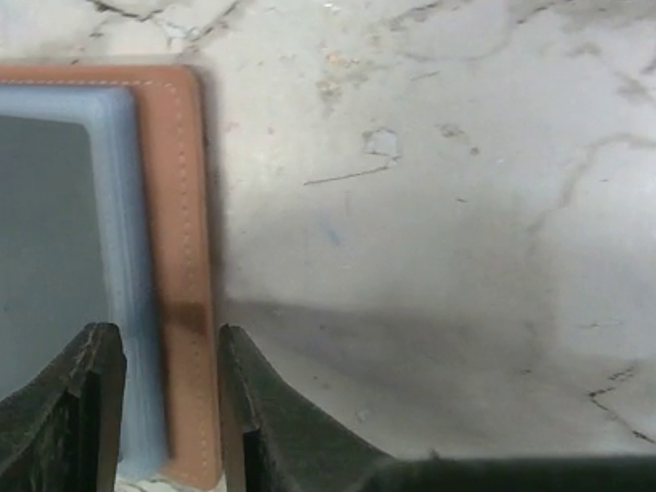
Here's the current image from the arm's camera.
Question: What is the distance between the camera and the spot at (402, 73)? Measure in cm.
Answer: Roughly 12.8 cm from the viewpoint.

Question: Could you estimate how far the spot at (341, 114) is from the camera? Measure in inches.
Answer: Looks like 5.3 in.

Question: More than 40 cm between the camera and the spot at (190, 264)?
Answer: nope

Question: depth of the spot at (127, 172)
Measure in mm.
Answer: It's about 145 mm away.

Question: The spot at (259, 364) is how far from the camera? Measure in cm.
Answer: The spot at (259, 364) sits about 11.4 cm away.

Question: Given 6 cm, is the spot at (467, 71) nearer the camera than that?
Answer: nope

